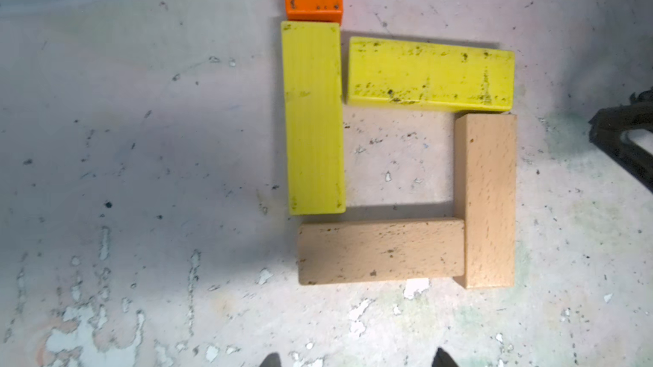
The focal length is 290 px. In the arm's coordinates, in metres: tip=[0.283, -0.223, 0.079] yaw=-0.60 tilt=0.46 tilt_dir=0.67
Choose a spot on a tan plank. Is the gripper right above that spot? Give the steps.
Tan plank: at (358, 250)
Spot straight below the gripper: (340, 284)
Offset right in the picture: about 0.008 m
Offset up in the picture: about 0.021 m
Picture right, in the arm's axes = (cos(yaw), sin(yaw)) = (cos(-0.60), sin(-0.60)) = (0.825, -0.565)
Picture up, in the arm's axes = (-sin(yaw), cos(yaw)) = (0.565, 0.825)
Move = offset right * picture right + offset up * picture up = 0.008 * (0.825, -0.565) + 0.021 * (0.565, 0.825) = (0.018, 0.013) m
Target = tip + move = (0.283, -0.223) + (0.018, 0.013) = (0.301, -0.210) m
Distance to move = sqrt(0.018^2 + 0.013^2) = 0.022 m
Lined up (within 0.02 m)? 0.022 >= 0.02, so no
